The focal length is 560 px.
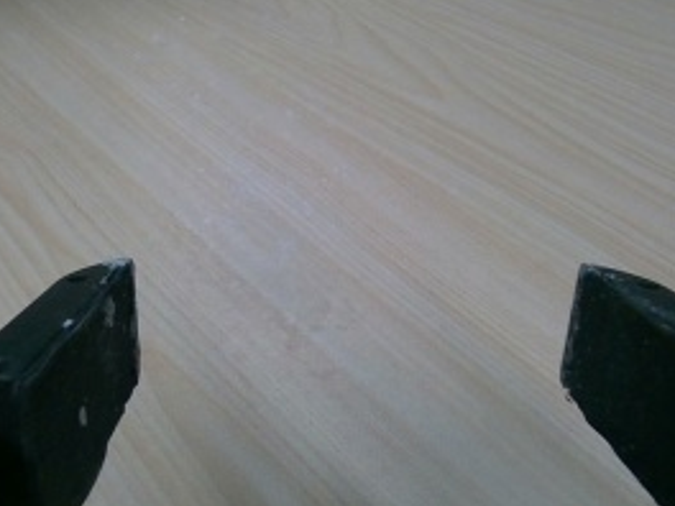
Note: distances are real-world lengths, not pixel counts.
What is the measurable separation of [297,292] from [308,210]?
0.118 ft

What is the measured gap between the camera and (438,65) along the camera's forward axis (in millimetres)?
267

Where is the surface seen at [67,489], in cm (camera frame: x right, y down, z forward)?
(-3.6, 3.2, 7.2)

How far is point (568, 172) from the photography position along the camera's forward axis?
0.755ft

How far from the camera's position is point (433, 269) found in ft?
0.631

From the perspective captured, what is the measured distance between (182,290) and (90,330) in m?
0.100

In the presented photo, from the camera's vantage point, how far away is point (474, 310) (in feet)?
0.604

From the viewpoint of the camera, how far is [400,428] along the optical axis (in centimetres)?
15.7

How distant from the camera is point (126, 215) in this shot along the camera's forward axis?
19.2 centimetres

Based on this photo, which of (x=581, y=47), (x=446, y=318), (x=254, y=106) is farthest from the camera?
(x=581, y=47)

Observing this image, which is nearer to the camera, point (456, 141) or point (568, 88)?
point (456, 141)

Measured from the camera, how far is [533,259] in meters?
0.200

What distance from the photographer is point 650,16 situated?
0.316 meters

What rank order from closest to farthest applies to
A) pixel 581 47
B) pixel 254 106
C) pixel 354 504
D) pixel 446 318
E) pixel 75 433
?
pixel 75 433 < pixel 354 504 < pixel 446 318 < pixel 254 106 < pixel 581 47

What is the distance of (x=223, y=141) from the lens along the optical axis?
0.220 meters

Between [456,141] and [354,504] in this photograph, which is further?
[456,141]

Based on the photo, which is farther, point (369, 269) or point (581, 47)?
point (581, 47)

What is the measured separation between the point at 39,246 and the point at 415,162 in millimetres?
143

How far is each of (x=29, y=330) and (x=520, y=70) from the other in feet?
0.846

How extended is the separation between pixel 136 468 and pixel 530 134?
0.200 m

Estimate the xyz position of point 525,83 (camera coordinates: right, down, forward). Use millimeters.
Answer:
(87, -79, 265)

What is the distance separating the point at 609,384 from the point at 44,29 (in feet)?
0.912

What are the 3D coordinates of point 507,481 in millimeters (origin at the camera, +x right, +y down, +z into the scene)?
(45, 61, 152)
